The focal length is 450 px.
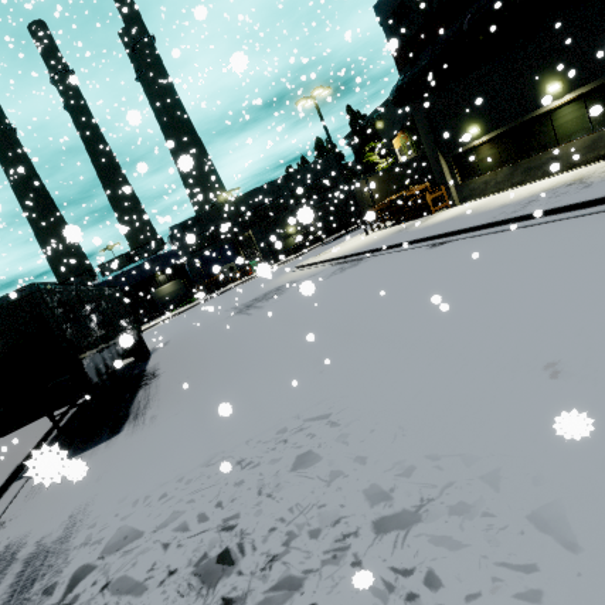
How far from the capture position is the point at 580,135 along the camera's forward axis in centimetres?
1937

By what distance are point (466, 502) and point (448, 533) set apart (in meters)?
0.37

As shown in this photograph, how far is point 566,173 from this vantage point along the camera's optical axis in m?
18.9

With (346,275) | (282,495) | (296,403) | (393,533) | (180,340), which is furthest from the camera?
(180,340)

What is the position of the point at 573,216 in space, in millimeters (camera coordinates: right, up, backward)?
(6482, 1975, -12264)

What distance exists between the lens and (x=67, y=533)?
5.98 meters

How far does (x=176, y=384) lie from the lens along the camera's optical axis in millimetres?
13075

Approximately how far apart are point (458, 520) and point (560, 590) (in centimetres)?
88

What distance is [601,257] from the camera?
332 inches

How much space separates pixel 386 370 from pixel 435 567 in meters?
4.24

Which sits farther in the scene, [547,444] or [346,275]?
[346,275]

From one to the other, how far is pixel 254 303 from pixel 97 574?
21.0 m

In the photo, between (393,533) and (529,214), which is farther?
(529,214)

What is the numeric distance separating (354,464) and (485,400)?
5.26ft

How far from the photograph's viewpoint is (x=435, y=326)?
27.7ft

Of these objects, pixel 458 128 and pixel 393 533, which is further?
pixel 458 128

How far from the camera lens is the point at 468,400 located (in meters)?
5.32

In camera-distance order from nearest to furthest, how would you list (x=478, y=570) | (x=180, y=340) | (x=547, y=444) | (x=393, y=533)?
(x=478, y=570), (x=393, y=533), (x=547, y=444), (x=180, y=340)

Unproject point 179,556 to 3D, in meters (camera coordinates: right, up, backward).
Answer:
(-1.29, -2.67, -4.36)

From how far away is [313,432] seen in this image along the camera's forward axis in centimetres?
606

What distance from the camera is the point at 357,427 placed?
5.72 metres

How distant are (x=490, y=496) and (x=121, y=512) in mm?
4939

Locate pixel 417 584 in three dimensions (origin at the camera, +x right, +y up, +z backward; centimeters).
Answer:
(79, -196, -303)
